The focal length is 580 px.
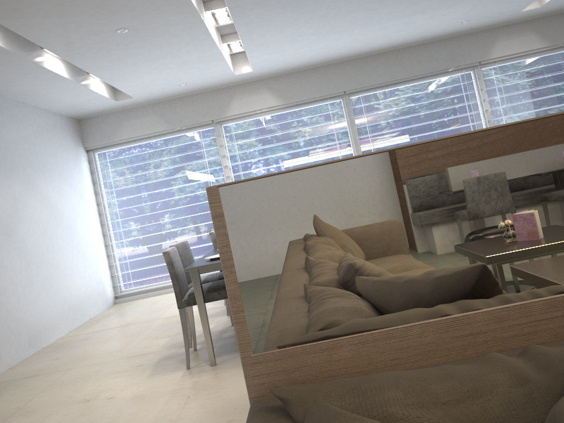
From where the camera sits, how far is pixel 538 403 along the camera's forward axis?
2.55ft

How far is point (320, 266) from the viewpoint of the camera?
1080 mm

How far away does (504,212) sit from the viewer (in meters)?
1.07

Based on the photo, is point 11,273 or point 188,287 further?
point 11,273

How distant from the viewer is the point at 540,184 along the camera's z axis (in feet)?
3.48

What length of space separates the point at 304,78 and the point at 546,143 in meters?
6.62

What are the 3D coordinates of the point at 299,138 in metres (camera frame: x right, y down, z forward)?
(0.23, -0.98, 7.67)

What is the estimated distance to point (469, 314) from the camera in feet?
3.51

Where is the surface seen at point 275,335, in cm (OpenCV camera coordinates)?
(-1, 23, 109)

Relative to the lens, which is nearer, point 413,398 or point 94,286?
point 413,398

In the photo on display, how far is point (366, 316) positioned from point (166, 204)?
690 centimetres

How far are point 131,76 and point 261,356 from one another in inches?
210

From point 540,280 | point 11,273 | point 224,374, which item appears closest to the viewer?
point 540,280

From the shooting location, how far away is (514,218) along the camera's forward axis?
107 centimetres

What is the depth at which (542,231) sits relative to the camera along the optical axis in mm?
1064

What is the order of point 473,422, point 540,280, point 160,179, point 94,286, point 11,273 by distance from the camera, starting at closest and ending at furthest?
1. point 473,422
2. point 540,280
3. point 11,273
4. point 94,286
5. point 160,179

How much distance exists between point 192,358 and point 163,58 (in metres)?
2.97

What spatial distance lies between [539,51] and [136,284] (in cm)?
612

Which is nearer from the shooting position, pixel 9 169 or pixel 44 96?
pixel 9 169

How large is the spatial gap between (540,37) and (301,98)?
10.3 feet

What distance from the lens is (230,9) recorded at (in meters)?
4.52

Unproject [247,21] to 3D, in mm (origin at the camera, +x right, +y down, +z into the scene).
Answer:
(-303, -1653, 4911)

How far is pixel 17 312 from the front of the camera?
519cm
